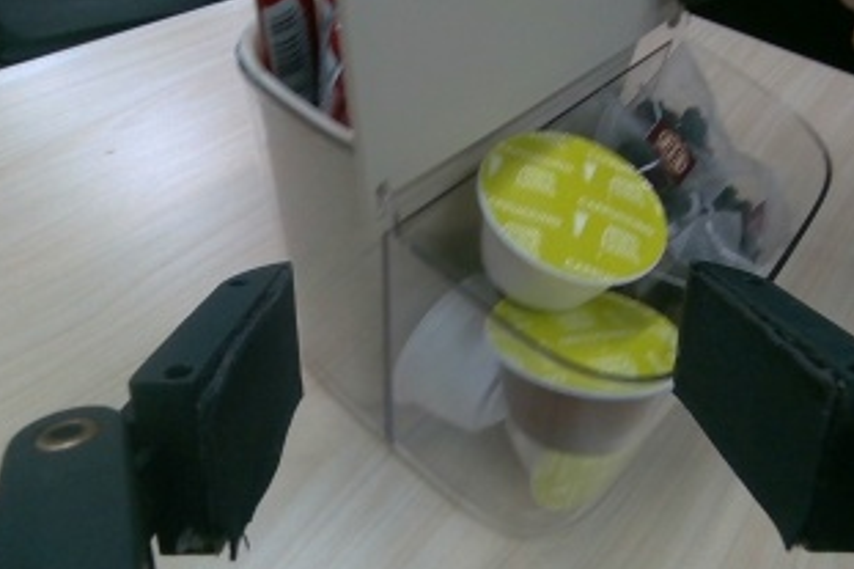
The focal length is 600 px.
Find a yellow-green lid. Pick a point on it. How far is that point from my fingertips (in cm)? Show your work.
Where the fingertips would meet: pixel (482, 303), depth ≈ 11.4 cm
Yellow-green lid: pixel (569, 204), depth ≈ 16.5 cm
Ahead = object depth - fingertip depth = 16.5 - 11.4 = 5.1 cm
Right of the fingertips ≈ 2.9 cm
Down from the fingertips ≈ -2.4 cm
Straight-line distance = √(ahead² + right² + down²) = √(5.1² + 2.9² + (-2.4)²) = 6.3 cm
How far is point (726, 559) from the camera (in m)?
0.21
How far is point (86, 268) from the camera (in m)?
0.29
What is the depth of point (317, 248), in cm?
18.5
